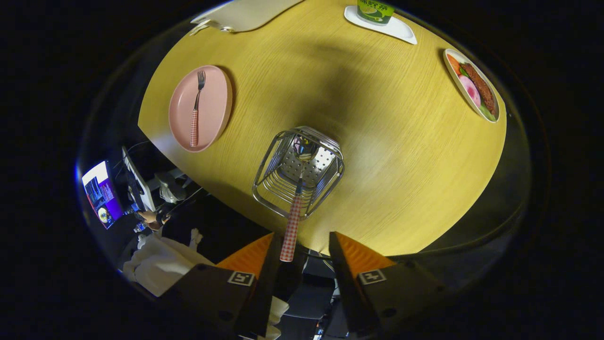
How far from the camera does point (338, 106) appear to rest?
0.198 m

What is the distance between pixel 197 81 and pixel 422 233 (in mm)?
623

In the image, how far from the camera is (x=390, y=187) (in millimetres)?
235

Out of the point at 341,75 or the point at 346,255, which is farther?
the point at 341,75

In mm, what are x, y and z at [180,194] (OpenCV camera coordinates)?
(-765, 125, 706)

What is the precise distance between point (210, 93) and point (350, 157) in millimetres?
292

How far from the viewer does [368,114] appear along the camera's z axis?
0.195 meters

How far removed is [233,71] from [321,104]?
0.183 meters

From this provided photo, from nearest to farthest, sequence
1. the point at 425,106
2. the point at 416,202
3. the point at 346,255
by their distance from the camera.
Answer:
the point at 346,255 → the point at 425,106 → the point at 416,202

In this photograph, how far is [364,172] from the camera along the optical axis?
0.233 m

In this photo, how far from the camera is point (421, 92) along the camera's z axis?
0.511ft

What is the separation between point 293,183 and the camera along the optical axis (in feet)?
0.854

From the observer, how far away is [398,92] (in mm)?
168

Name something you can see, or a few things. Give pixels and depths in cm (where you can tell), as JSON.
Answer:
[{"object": "green cup", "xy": [375, 10]}, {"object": "monitor", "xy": [101, 194]}, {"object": "pink plate", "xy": [214, 106], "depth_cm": 22.4}, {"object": "wire cutlery holder", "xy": [269, 189]}, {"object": "round yellow table", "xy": [386, 141], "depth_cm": 20.6}, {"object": "white tray", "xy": [401, 29]}]

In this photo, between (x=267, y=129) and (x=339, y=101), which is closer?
(x=339, y=101)

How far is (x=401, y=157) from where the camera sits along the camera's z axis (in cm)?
21.0

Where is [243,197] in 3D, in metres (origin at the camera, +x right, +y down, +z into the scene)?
(-0.136, 0.052, 0.313)

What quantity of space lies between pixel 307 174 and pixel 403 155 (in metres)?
0.160
